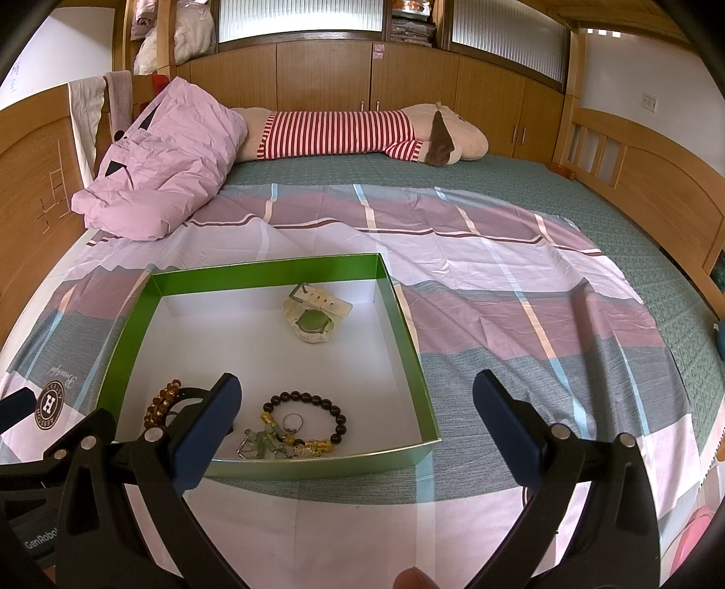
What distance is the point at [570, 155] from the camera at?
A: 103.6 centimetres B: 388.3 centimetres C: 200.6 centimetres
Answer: A
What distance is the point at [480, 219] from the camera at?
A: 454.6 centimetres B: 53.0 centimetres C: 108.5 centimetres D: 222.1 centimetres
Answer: B
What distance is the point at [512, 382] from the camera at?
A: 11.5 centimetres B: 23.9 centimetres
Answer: B
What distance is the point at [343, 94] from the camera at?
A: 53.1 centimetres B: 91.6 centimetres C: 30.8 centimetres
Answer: B
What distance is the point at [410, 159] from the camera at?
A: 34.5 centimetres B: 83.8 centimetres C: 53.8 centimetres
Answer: B
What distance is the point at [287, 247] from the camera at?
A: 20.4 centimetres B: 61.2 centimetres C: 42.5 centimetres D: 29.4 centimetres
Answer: C
